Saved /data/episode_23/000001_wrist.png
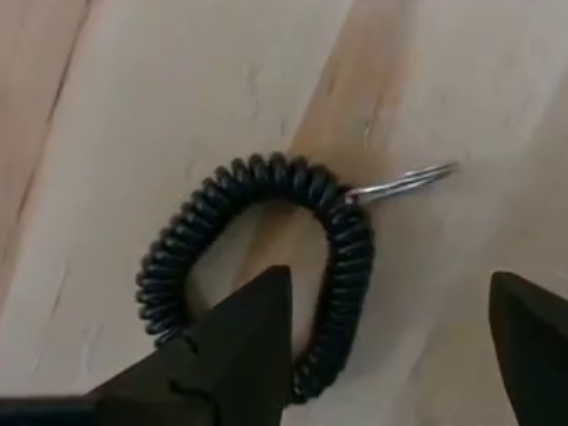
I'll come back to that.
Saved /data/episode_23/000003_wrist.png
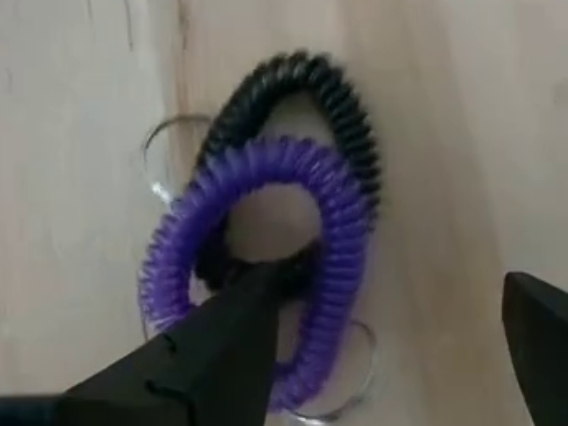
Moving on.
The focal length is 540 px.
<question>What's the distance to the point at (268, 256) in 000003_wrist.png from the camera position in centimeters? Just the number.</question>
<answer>12.2</answer>
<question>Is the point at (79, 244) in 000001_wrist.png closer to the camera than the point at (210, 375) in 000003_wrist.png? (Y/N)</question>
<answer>N</answer>
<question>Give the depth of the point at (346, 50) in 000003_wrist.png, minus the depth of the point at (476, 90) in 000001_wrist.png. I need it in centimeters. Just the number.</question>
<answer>2.0</answer>
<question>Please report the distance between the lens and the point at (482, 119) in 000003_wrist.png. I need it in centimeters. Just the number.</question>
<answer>12.5</answer>
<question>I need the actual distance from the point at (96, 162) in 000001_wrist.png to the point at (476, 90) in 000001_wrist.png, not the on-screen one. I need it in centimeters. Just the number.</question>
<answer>8.0</answer>
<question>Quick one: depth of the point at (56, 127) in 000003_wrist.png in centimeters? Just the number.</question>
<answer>12.6</answer>
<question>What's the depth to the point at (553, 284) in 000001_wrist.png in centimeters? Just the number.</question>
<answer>11.7</answer>
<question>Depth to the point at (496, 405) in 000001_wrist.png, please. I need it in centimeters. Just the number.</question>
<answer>12.7</answer>
